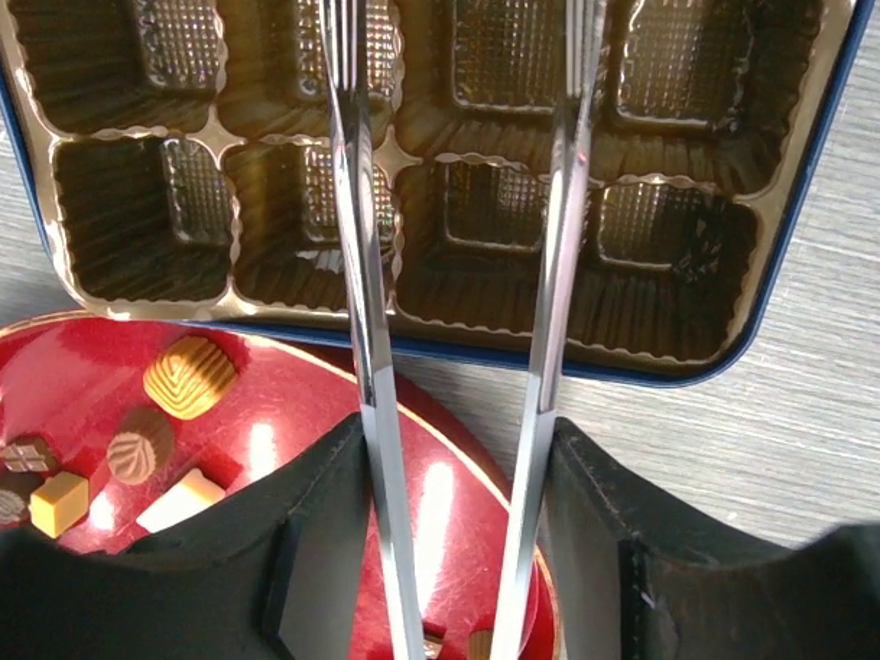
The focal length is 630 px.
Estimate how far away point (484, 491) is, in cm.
26.0
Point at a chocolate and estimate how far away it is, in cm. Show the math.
Location: (140, 444)
Edge pixels: (117, 433), (165, 462)
Span in the image = √((165 − 117)² + (462 − 433)²) = 56 px
Actual span ≈ 2.2 cm
Depth = focal length × actual span ÷ span in the image = 630 × 2.2 ÷ 56 = 24.8 cm
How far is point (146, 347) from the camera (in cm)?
24.7
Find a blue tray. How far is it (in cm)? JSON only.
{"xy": [477, 355], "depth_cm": 16.3}
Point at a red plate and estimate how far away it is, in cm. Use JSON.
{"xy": [48, 379], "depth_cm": 26.5}
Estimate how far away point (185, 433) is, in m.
0.269
